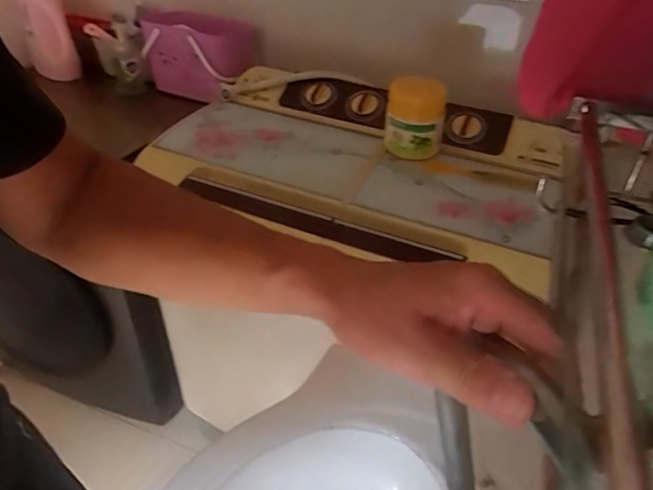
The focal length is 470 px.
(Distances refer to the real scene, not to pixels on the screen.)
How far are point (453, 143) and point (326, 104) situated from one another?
0.31 m

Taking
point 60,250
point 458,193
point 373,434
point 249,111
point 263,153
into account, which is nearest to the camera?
point 60,250

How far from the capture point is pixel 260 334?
42.02 inches

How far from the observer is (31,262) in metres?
1.19

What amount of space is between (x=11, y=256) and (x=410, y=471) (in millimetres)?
1087

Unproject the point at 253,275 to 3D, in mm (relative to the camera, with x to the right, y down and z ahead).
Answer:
(-44, 18, 291)

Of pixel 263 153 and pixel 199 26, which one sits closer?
pixel 263 153

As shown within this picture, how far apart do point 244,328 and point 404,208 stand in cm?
47.8

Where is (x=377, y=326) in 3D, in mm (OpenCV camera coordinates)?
(26, 40, 235)

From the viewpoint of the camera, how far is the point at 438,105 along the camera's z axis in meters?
0.87

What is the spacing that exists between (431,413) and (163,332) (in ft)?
2.71

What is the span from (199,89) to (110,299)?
21.72 inches

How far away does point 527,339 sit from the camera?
226mm

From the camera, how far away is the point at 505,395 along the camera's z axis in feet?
0.65

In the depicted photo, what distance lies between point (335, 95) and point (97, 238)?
2.726 ft

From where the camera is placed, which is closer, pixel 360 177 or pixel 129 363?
pixel 360 177

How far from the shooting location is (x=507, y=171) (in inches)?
34.91

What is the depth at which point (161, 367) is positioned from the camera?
1275 mm

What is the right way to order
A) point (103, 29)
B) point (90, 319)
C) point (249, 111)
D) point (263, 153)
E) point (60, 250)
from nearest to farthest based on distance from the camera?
point (60, 250) → point (263, 153) → point (249, 111) → point (90, 319) → point (103, 29)

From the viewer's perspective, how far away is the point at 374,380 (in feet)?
2.11

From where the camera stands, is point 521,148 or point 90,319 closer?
point 521,148

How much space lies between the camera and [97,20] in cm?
134.4

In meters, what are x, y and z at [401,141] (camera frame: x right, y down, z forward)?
(0.144, -0.198, 0.888)
